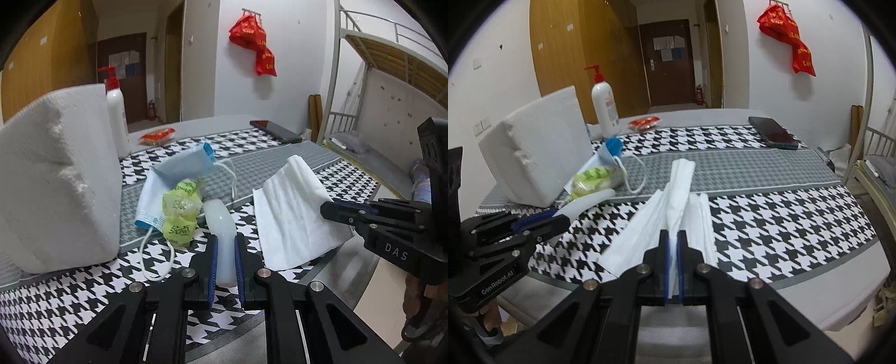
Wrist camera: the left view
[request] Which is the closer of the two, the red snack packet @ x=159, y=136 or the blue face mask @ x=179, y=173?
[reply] the blue face mask
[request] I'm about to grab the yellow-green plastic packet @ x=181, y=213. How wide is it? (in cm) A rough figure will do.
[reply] roughly 4 cm
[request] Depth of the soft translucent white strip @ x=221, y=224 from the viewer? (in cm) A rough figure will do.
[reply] roughly 13 cm
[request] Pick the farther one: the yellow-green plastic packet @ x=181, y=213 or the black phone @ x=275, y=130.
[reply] the black phone
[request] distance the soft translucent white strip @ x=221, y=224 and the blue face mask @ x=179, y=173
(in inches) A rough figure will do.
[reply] roughly 4 in
